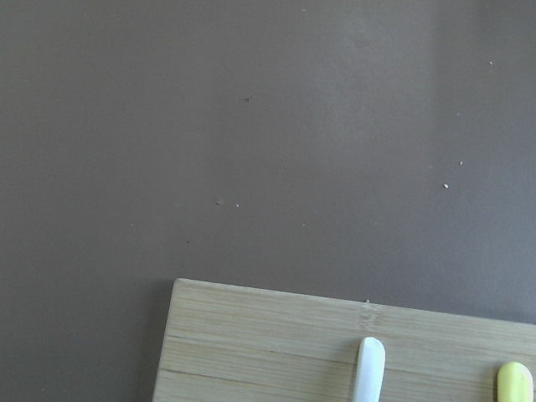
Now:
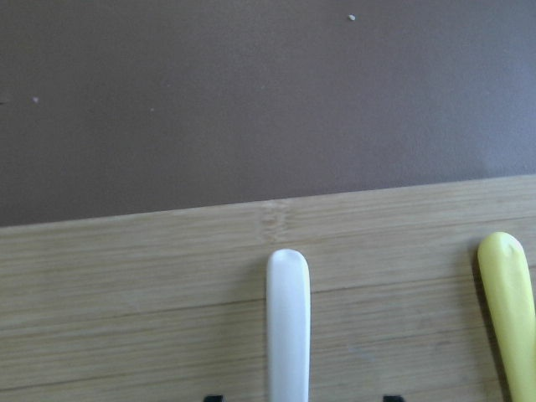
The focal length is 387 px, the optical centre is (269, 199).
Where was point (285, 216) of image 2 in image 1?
[375, 316]
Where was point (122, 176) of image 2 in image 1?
[279, 263]
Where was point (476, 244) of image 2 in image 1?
[499, 366]
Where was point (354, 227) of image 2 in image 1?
[419, 334]
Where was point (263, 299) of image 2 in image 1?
[353, 364]
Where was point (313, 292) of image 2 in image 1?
[385, 369]
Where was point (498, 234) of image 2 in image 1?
[515, 364]
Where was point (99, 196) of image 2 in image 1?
[263, 272]
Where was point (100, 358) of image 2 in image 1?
[254, 372]
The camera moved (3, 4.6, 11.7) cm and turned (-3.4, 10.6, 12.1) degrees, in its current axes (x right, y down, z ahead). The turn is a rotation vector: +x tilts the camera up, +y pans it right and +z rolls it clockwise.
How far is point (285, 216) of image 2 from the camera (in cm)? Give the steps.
In image 1: (375, 316)
Lens distortion: small
Corrected for the turn = (375, 316) rotated by (3.4, -10.6, -12.1) degrees = (319, 272)
Shift in y = 272 − 216 = 56 px
Pixels from centre = 272 − 199 = 73 px
Depth = (focal length × move down − pixels from centre × move ahead) / shift = (387 × 4.6 − 73 × 11.7) / 56 = (1780.2 − 854.1) / 56 = 926.1 / 56 = 16.5 cm
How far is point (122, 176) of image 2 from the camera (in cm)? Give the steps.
In image 1: (279, 263)
Lens distortion: small
Corrected for the turn = (279, 263) rotated by (3.4, -10.6, -12.1) degrees = (218, 244)
Shift in x = 218 − 122 = 96 px
Pixels from centre = 218 − 269 = -51 px
Depth = (focal length × move right − pixels from centre × move ahead) / shift = (387 × 3 − (-51) × 11.7) / 96 = (1161 − (-596.7)) / 96 = 1757.7 / 96 = 18.3 cm
